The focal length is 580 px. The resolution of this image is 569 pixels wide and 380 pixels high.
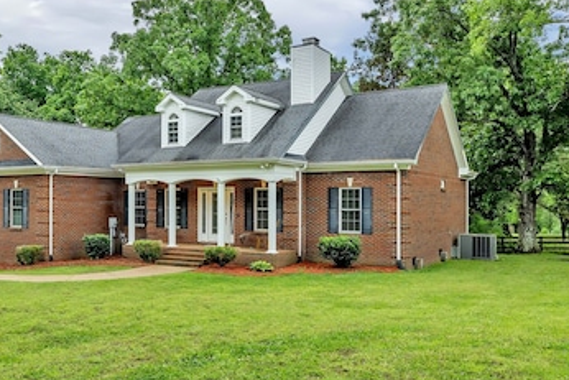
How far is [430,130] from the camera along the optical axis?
2024cm

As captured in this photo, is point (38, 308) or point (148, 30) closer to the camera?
point (38, 308)

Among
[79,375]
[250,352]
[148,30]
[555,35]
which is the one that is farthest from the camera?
[148,30]

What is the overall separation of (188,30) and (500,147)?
57.4 ft

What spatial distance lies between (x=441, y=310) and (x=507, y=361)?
11.5 ft

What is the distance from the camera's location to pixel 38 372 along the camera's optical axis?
21.5 feet

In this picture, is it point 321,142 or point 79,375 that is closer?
point 79,375

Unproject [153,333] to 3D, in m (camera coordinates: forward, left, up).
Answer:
(8.65, 1.98, -2.16)

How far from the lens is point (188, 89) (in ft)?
108

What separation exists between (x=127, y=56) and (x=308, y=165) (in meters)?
19.3

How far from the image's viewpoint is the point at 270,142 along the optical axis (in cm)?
1922

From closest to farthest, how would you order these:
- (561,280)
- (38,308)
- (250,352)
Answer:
(250,352) → (38,308) → (561,280)

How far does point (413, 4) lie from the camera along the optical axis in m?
26.8

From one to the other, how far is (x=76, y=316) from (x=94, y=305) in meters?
1.19

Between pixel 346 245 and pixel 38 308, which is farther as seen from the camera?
pixel 346 245

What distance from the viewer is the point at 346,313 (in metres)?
10.4

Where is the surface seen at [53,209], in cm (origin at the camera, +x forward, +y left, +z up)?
(2011, 834, -72)

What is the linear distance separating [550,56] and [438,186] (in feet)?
29.2

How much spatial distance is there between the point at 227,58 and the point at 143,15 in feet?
22.7

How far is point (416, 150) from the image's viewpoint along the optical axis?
60.8 feet

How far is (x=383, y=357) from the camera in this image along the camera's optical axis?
738 centimetres

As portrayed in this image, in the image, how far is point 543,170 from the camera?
1032 inches

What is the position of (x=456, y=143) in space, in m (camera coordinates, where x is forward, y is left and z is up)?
(23.25, -6.36, 1.77)
